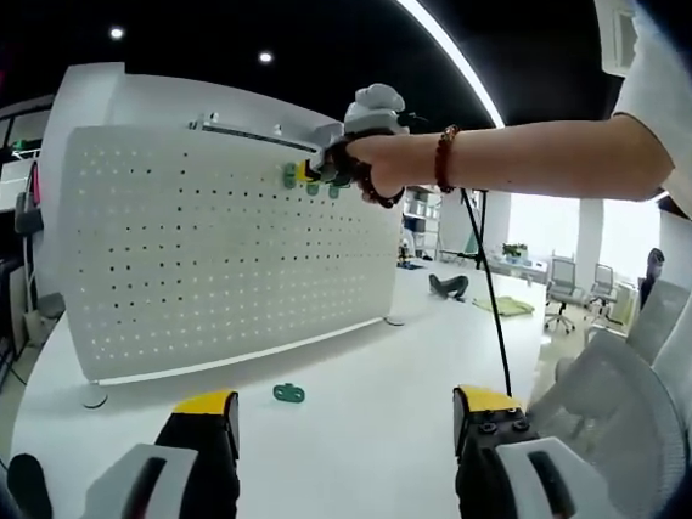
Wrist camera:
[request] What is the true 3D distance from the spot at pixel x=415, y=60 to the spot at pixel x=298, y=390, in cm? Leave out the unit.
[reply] 319.2
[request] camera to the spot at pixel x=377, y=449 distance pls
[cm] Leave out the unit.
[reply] 23.9
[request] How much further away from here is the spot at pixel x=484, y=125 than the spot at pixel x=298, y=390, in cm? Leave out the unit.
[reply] 301.5
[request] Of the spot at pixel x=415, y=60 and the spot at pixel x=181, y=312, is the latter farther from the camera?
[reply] nope
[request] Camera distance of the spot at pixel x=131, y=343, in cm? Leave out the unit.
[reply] 26.2
